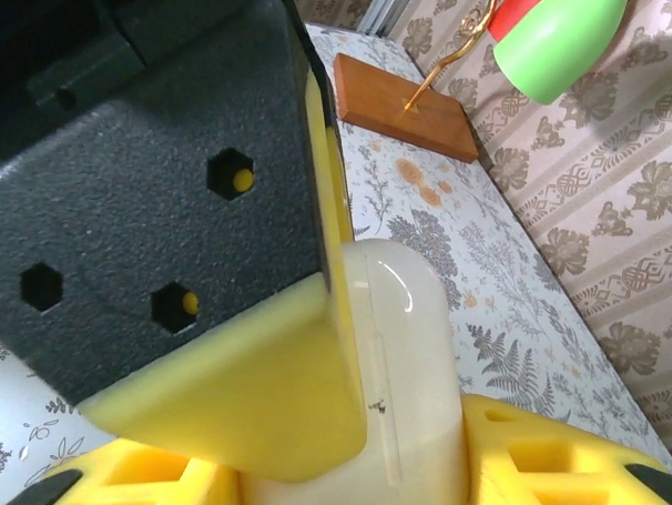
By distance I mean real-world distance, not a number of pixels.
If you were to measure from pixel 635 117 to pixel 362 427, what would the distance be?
57.6 centimetres

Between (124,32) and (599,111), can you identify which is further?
(599,111)

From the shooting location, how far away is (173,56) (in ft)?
0.181

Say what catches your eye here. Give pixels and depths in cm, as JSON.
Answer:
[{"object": "glossy cream charging case", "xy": [404, 355], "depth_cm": 7.3}]

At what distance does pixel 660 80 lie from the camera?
0.467 metres

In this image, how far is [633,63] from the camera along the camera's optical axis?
0.486m

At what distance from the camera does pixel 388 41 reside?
717mm

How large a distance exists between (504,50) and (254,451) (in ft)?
1.480

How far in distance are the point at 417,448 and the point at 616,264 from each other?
564mm

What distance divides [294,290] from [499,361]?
0.441 m

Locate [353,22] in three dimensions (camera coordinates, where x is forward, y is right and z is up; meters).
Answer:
(0.763, 0.030, 0.406)

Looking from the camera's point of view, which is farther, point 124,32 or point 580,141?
point 580,141

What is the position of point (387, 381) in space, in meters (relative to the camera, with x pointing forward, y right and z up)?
(0.072, 0.009, -0.021)

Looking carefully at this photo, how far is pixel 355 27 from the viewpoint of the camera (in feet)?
2.530

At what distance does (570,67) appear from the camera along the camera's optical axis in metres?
0.386

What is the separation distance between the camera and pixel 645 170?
488mm

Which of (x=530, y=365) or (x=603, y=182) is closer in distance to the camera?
(x=530, y=365)

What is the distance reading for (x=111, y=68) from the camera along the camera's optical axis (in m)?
0.057
